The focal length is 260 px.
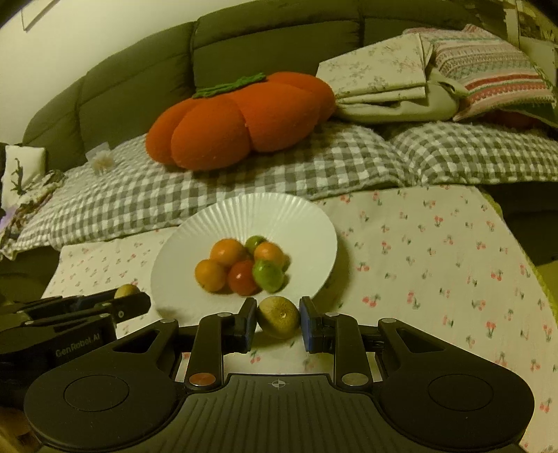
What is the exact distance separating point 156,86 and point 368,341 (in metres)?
0.993

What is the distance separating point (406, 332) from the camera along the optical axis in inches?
3.09

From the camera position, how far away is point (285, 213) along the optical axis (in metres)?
0.324

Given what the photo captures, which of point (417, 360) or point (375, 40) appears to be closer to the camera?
point (417, 360)

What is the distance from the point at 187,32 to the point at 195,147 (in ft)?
2.502

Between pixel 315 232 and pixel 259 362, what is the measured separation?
0.149 m

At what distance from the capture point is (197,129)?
344mm

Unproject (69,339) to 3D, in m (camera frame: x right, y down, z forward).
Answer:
(-0.106, 0.049, 0.091)

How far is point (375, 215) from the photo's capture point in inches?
12.80

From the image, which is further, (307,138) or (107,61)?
(107,61)

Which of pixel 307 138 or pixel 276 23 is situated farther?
pixel 276 23

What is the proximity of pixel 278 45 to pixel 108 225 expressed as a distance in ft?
2.337

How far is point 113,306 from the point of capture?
14.4cm

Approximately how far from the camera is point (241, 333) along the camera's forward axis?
95 millimetres

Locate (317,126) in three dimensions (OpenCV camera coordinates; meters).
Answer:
(0.072, -0.224, 0.470)

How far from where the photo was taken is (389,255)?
0.914 ft

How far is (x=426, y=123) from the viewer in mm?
424
